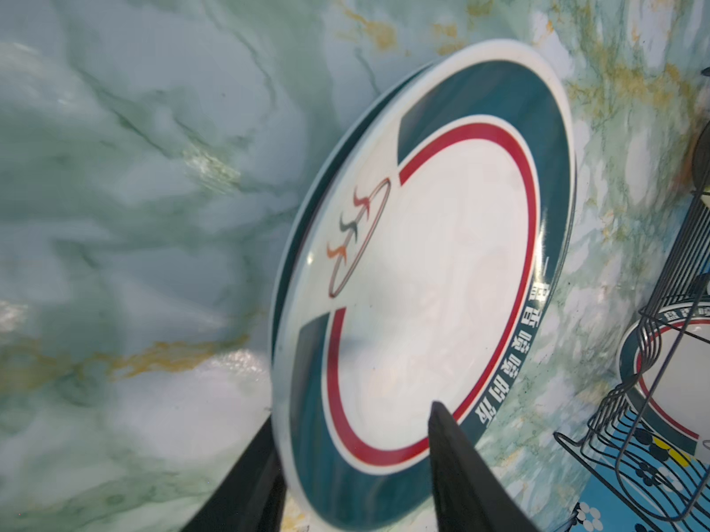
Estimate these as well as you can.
What's the distance between the gripper's fingertips and the plate at pixel 427,248? I need it in centimeters. Answer in a sentence. -> Distance is 6.6 cm.
